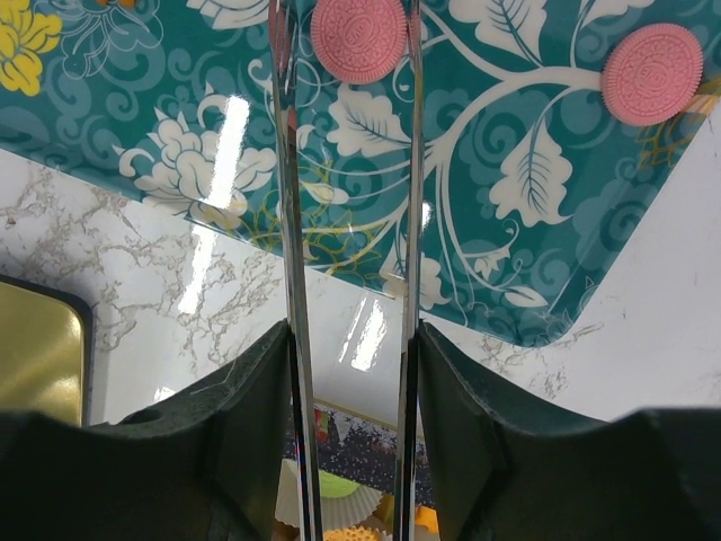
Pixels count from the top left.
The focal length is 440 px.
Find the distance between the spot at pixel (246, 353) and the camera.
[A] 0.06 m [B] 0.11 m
B
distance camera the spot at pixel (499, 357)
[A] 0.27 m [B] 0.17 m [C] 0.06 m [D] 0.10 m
A
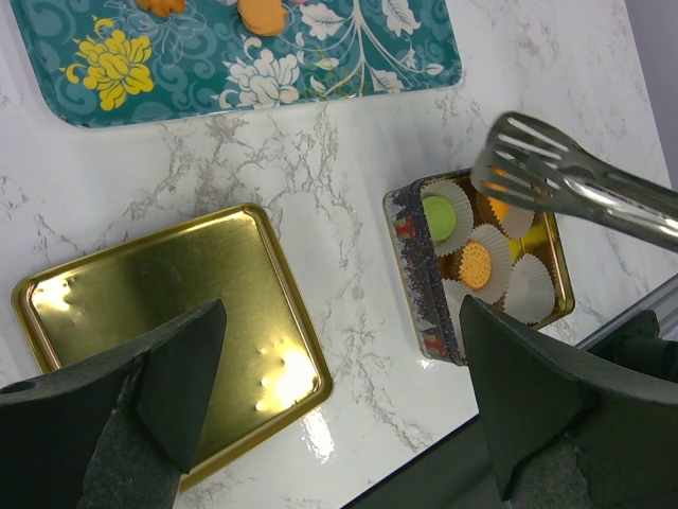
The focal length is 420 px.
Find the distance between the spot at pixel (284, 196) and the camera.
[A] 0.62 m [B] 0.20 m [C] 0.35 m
C
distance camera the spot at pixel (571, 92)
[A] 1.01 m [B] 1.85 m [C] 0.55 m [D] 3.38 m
C
